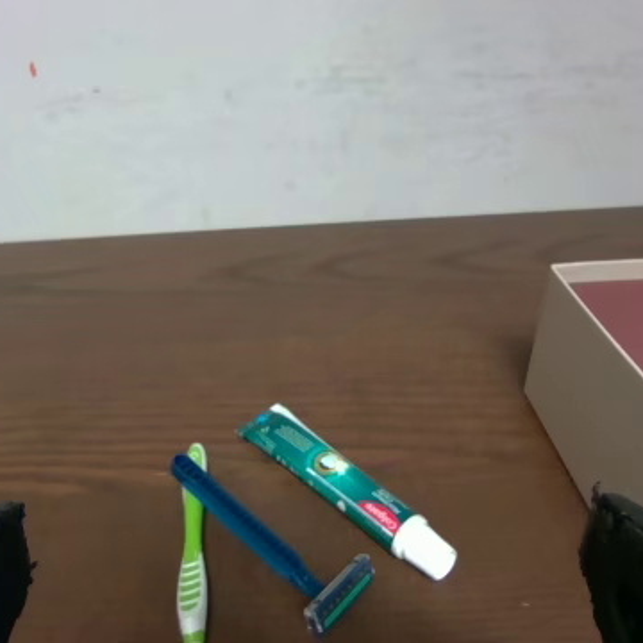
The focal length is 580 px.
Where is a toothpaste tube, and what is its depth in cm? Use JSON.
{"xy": [279, 434], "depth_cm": 32.9}
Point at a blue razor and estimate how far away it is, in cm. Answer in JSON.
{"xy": [331, 597], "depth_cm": 24.7}
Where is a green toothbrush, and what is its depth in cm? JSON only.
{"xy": [192, 577], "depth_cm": 25.2}
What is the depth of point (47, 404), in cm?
38.4
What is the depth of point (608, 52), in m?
0.537
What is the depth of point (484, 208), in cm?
61.7
